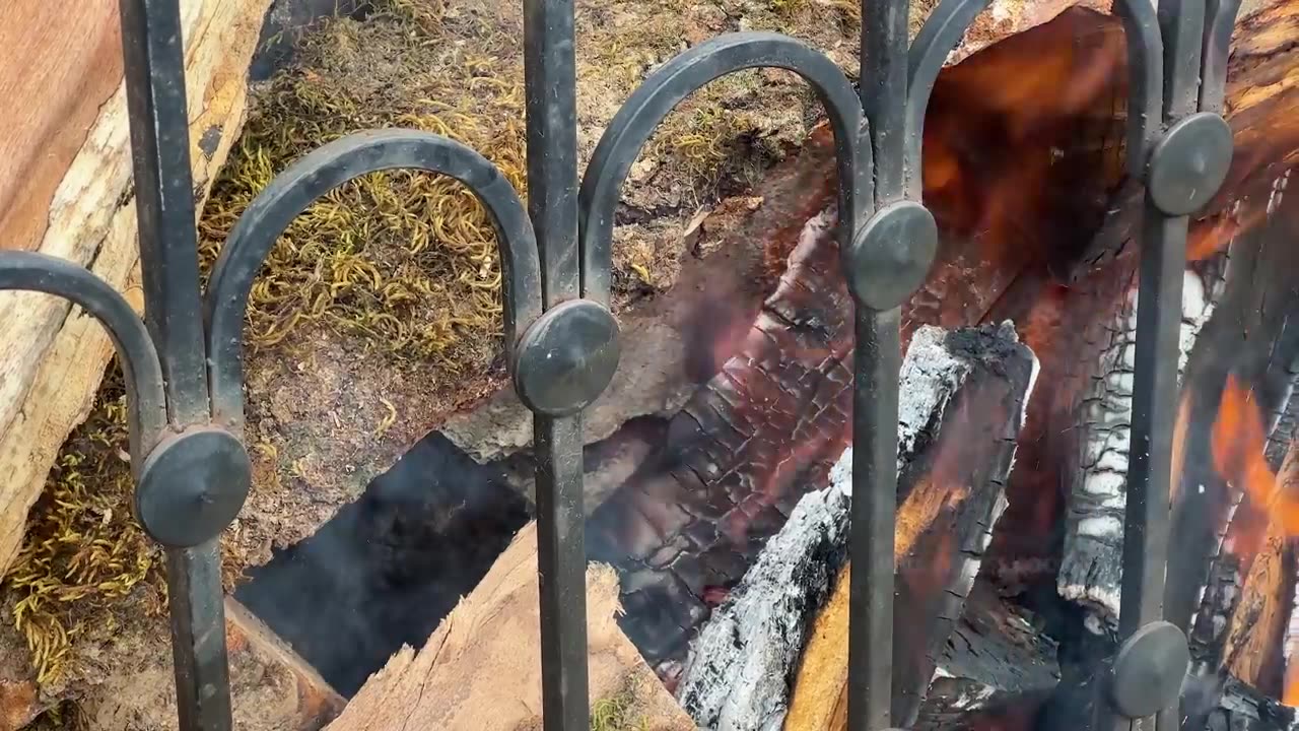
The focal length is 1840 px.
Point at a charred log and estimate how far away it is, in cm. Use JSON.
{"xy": [1114, 445], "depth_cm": 76.3}
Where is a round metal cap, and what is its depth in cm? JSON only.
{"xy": [193, 486], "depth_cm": 50.6}
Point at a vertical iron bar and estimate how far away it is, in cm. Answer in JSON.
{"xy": [1154, 417], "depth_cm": 64.0}
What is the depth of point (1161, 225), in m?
0.63
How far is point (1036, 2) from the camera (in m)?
0.67
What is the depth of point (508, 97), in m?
0.65
